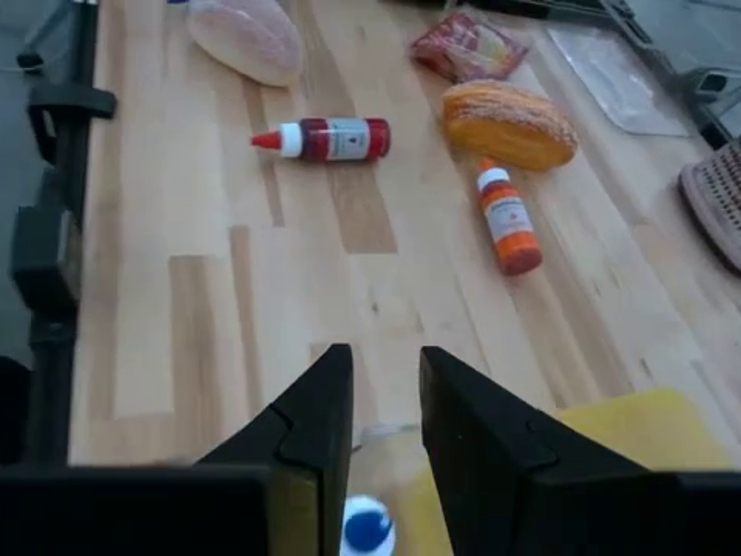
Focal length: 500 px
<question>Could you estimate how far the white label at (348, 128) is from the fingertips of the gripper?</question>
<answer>34.4 cm</answer>
